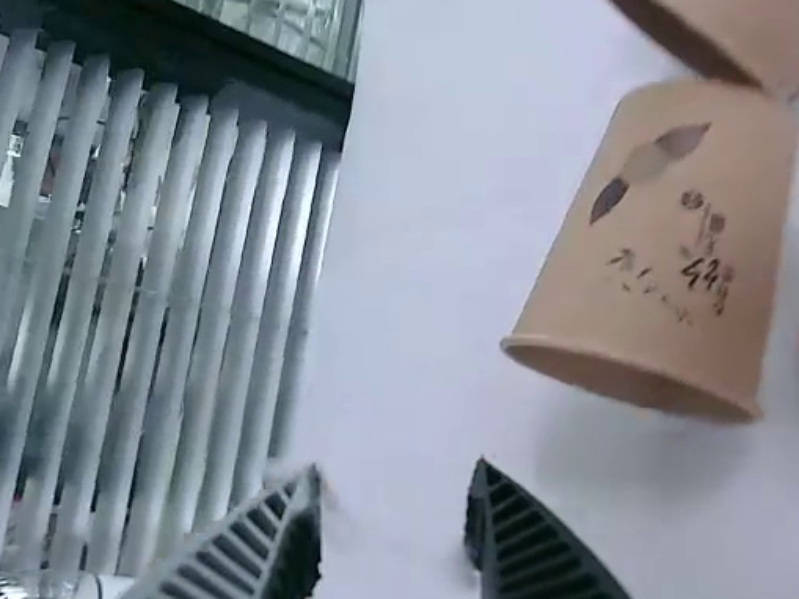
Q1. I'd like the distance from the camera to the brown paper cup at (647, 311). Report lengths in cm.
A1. 18.2 cm.

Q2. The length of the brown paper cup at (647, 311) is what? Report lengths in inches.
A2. 3.9 in.

